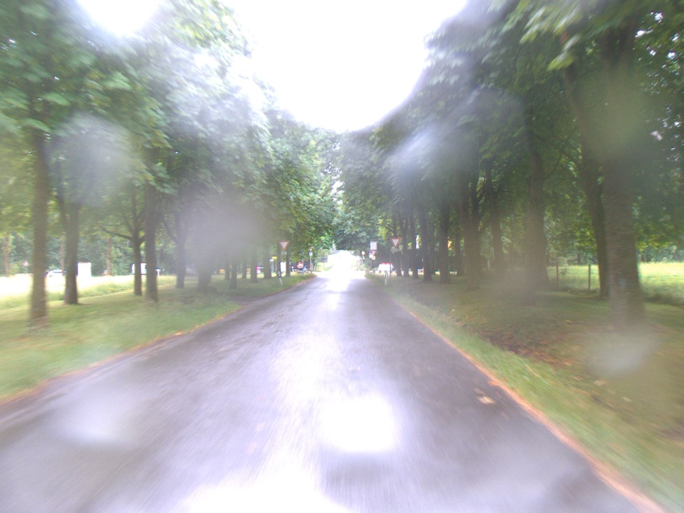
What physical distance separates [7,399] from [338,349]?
17.8 feet

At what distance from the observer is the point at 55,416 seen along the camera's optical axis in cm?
758

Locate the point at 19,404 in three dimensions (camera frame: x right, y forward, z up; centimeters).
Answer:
(-369, 841, -162)

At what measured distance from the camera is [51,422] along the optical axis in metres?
7.28

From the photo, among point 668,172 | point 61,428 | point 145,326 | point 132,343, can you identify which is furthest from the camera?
point 668,172

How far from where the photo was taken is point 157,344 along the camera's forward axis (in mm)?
14643

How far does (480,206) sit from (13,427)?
54.6 meters

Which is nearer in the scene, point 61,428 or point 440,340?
point 61,428

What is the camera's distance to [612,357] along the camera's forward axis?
41.0 ft

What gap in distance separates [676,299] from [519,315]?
6.70m

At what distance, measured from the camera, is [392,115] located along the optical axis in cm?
1833

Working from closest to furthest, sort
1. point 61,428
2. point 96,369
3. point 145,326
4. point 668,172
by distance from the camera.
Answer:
point 61,428, point 96,369, point 145,326, point 668,172

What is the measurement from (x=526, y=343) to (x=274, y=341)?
6.12 metres

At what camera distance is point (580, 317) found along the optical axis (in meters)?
19.4

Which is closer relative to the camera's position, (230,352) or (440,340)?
(230,352)

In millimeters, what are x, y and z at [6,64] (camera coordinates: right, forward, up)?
(-6730, 14763, 3674)

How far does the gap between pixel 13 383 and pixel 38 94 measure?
9637 mm

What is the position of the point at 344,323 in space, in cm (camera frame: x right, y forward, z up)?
(6, 1776, -155)

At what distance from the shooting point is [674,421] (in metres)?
8.77

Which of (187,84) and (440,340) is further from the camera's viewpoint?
(187,84)

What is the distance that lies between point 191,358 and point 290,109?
22.8 m

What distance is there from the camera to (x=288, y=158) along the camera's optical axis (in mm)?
33217

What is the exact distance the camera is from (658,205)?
30777mm
